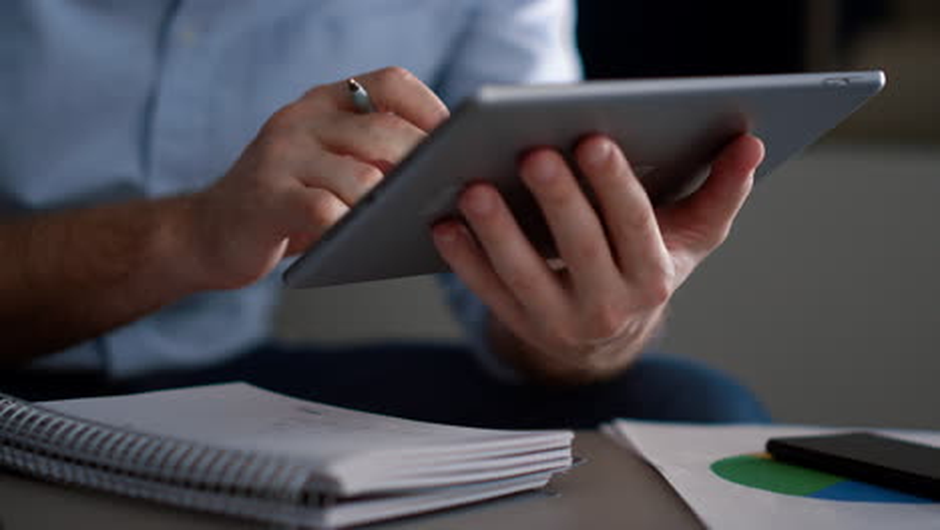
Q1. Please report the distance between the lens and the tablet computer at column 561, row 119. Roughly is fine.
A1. ~57 cm

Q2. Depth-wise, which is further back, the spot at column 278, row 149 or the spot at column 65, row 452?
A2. the spot at column 278, row 149

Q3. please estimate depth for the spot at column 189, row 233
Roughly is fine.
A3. ~79 cm

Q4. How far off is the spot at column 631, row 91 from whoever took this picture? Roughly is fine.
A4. ~56 cm

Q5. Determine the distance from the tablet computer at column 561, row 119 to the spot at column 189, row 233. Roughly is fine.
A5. ~30 cm

